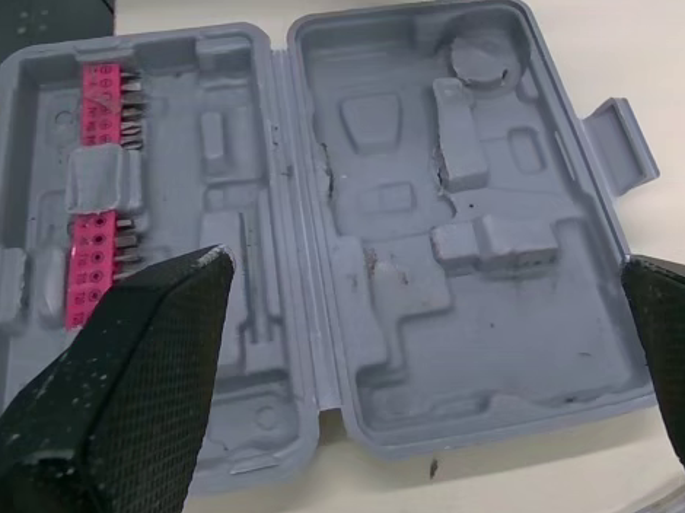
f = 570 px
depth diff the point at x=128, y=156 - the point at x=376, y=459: 0.034 m.
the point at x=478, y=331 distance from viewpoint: 0.220 m.
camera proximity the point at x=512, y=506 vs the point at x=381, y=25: The point at x=512, y=506.
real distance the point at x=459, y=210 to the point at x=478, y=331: 0.051 m.
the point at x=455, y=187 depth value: 0.238 m.
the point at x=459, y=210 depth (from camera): 0.236 m.
